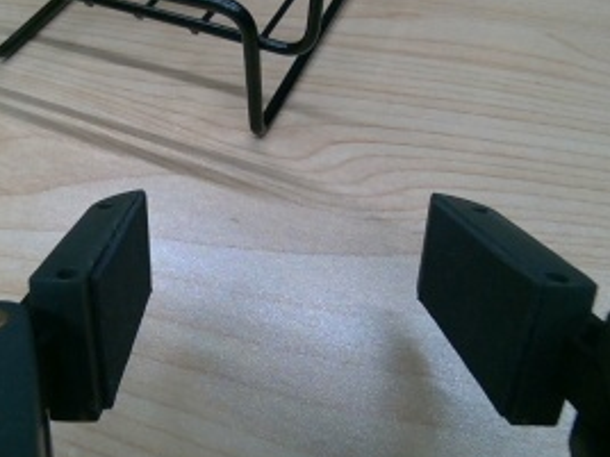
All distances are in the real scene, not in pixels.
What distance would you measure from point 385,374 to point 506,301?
0.140 feet

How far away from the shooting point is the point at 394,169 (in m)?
0.146

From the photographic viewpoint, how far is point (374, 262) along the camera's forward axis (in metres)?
0.129

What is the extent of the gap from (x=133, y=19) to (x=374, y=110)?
0.333 feet

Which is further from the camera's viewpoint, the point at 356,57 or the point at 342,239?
the point at 356,57

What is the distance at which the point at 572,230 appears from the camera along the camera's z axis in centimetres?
13.6

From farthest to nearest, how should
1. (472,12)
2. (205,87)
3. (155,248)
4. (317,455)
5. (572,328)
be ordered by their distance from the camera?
(472,12) → (205,87) → (155,248) → (317,455) → (572,328)

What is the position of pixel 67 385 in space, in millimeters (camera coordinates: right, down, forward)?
(-35, 23, 69)

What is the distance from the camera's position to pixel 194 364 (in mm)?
113

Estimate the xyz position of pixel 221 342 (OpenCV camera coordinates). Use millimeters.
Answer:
(-20, 27, 116)

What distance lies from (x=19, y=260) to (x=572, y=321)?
0.125 meters

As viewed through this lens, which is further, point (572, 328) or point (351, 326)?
point (351, 326)

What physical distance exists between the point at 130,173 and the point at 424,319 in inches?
3.56

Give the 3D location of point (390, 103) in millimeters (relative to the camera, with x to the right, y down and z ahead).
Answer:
(27, -40, 160)

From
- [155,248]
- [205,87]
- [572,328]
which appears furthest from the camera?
[205,87]

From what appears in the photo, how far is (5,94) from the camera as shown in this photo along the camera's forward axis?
159mm

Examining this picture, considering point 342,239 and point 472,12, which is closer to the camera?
point 342,239

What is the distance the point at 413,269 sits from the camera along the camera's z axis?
129 millimetres

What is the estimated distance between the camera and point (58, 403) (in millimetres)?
69

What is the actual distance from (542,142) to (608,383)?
0.102 m

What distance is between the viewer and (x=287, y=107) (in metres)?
0.158

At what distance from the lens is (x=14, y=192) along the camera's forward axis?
0.451 ft

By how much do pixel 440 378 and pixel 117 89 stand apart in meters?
0.133
